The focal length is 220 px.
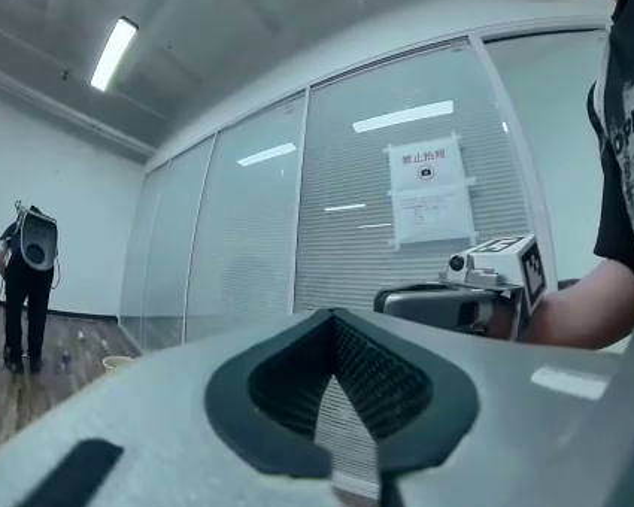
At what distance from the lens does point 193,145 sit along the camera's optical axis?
212.0 centimetres

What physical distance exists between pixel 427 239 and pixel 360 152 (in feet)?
1.815

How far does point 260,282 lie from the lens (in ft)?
4.358

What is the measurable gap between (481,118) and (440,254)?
0.651 m

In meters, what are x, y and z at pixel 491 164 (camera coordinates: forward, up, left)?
(0.734, 0.338, -0.727)

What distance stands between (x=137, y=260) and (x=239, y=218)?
221.2 centimetres

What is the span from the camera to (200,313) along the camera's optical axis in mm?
1645

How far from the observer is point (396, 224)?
3.090 feet

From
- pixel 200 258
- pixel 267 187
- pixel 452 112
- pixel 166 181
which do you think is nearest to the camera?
pixel 452 112

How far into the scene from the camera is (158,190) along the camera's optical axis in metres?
2.548

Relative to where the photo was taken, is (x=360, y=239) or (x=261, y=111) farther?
(x=261, y=111)

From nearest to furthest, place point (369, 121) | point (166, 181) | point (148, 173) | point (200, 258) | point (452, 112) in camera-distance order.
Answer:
point (452, 112) → point (369, 121) → point (200, 258) → point (166, 181) → point (148, 173)

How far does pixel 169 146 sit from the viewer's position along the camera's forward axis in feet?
8.429

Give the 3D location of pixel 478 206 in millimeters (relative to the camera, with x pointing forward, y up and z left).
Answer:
(767, 165, -644)

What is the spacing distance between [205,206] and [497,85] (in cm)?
217.2

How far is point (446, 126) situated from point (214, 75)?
118.61 inches

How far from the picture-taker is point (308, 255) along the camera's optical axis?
45.97 inches

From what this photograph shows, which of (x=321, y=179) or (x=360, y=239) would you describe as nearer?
(x=360, y=239)

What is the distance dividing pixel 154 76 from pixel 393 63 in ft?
10.950

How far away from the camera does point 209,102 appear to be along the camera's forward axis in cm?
212.5

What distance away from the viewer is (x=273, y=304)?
1256 millimetres

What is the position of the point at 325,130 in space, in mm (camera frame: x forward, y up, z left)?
(1190, 721, -50)

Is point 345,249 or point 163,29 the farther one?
point 163,29
